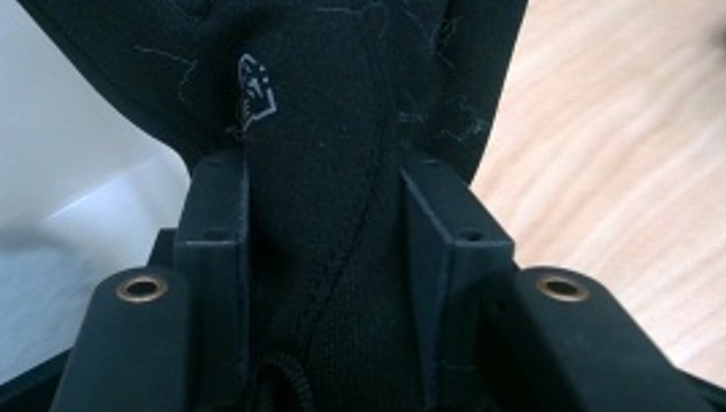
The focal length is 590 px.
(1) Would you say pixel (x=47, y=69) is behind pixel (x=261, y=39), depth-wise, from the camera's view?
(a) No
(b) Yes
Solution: (b)
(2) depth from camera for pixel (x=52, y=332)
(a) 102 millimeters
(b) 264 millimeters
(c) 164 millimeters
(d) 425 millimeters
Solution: (b)
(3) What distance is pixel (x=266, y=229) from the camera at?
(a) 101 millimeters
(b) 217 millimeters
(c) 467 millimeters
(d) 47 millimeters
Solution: (a)
